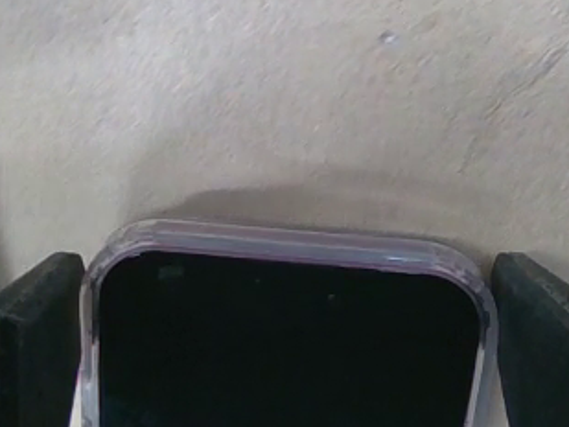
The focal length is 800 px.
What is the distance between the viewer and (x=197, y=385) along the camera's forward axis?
15.0 centimetres

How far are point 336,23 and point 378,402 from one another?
0.230 feet

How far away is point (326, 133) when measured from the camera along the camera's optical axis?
150 mm

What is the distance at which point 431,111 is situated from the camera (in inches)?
5.69

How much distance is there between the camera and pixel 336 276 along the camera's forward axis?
0.141 meters

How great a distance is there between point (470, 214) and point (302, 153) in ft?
0.110

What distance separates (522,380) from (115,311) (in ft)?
0.233

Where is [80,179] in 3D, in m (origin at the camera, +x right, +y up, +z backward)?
(-0.042, 0.007, -0.165)

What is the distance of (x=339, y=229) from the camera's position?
0.156m

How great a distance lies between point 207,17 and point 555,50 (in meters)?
0.063

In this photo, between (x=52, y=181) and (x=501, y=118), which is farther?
(x=52, y=181)

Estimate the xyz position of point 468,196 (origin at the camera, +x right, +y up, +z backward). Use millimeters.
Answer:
(34, 3, -148)

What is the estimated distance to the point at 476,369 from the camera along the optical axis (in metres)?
0.147

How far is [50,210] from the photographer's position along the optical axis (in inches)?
6.64

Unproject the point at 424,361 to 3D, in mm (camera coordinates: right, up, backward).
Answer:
(26, -27, -146)

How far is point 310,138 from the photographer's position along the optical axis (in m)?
0.151

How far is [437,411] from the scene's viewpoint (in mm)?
150

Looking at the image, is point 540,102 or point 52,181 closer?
point 540,102

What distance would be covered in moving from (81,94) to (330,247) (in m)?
0.059

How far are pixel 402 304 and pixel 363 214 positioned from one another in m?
0.021
